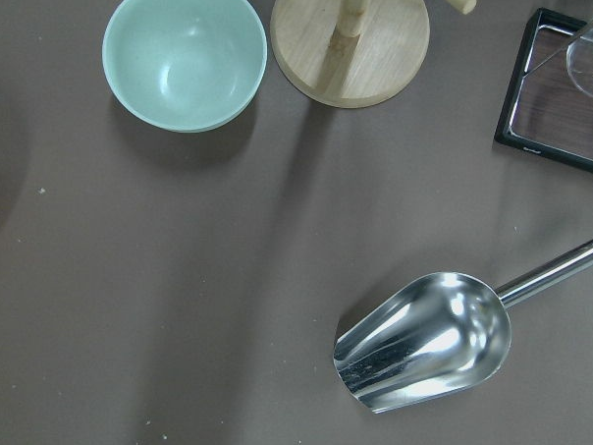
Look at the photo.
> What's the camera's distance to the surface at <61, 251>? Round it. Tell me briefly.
I'd say 41 cm.
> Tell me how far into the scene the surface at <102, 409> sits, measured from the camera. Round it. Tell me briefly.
The surface at <102, 409> sits about 40 cm away.
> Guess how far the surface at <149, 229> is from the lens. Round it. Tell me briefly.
Approximately 41 cm.
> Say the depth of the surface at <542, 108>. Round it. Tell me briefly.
About 43 cm from the camera.
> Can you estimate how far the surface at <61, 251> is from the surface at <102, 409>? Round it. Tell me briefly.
Around 14 cm.
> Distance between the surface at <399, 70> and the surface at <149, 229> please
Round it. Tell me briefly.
Somewhere around 27 cm.
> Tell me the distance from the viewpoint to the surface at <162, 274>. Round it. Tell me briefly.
41 cm.
